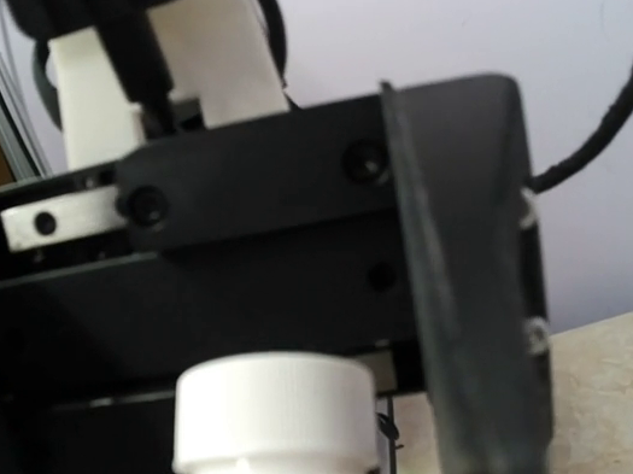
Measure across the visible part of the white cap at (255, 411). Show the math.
Physical size ≈ 2.6 cm
Edges: (176, 414), (373, 408)
Size in the image = √((373 − 176)² + (414 − 408)²) = 197 px
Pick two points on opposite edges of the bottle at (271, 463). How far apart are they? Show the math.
Physical size ≈ 2.6 cm
Edges: (174, 463), (376, 463)
Size in the image = 376 − 174 = 202 px
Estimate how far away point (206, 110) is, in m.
0.170
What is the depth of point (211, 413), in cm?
7.5
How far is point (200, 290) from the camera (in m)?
0.112
